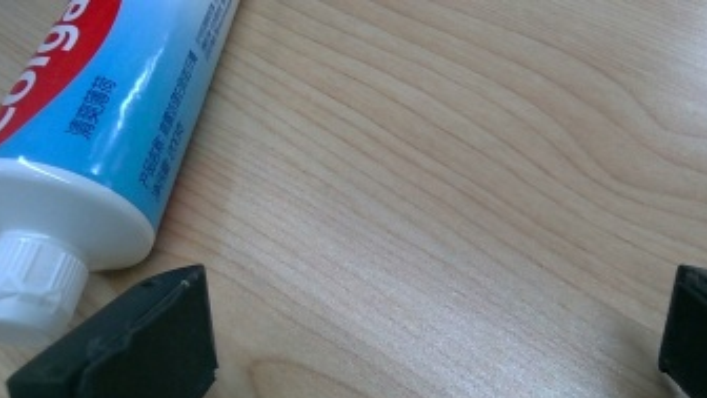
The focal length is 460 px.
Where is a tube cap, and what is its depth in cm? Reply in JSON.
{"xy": [22, 291], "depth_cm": 8.3}
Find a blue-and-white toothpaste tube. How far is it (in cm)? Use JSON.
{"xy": [62, 180], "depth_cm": 8.8}
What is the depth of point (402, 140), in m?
0.133
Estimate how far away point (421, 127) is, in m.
0.135
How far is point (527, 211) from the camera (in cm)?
12.0
